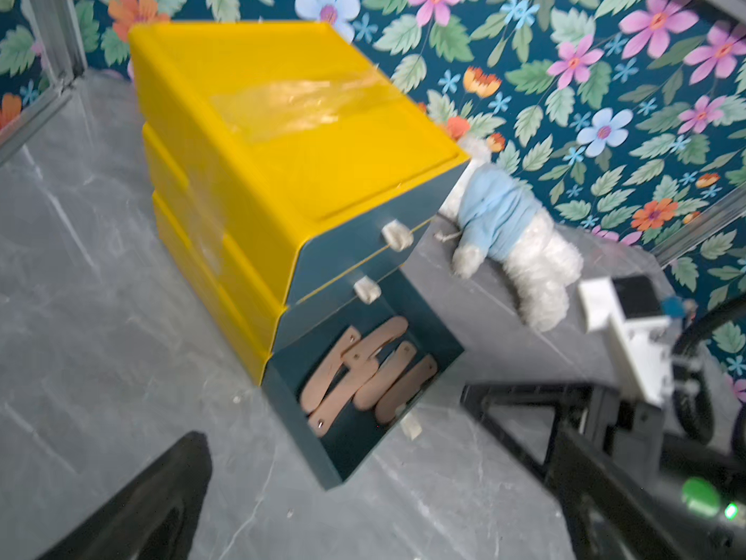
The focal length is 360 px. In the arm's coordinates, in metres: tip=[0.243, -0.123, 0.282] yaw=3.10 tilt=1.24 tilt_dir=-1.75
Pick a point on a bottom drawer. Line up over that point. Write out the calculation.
Bottom drawer: pixel (347, 450)
Spot straight below the gripper: (262, 546)
Offset right in the image ≈ 0.064 m
Offset up in the image ≈ 0.070 m
Image right, in the arm's axes = (cos(yaw), sin(yaw)) = (cos(3.10), sin(3.10)) = (-0.999, 0.042)
Image up, in the arm's axes = (-sin(yaw), cos(yaw)) = (-0.042, -0.999)
Move = offset right * image right + offset up * image up = 0.064 * (-0.999, 0.042) + 0.070 * (-0.042, -0.999) = (-0.067, -0.067) m
Goal = tip + move = (0.243, -0.123) + (-0.067, -0.067) = (0.176, -0.190) m
Length of the move = sqrt((-0.067)^2 + (-0.067)^2) = 0.095 m
Lined up already (within 0.02 m)? 0.095 >= 0.02, so no
